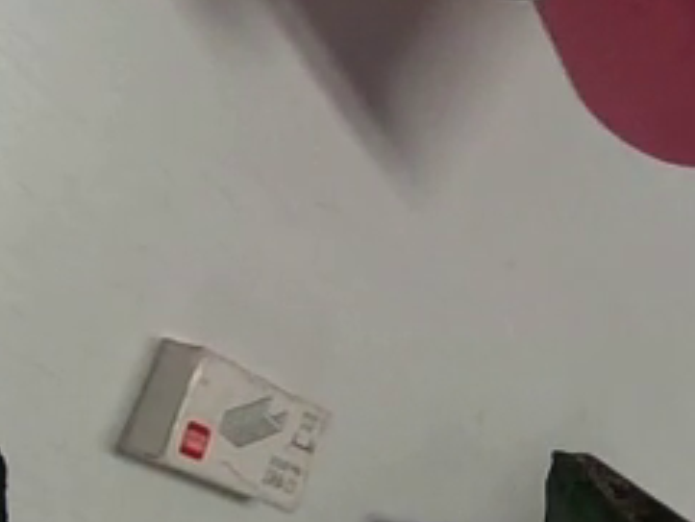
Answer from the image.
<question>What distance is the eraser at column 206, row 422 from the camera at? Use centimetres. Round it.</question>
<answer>~28 cm</answer>
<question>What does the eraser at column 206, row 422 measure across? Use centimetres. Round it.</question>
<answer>~3 cm</answer>
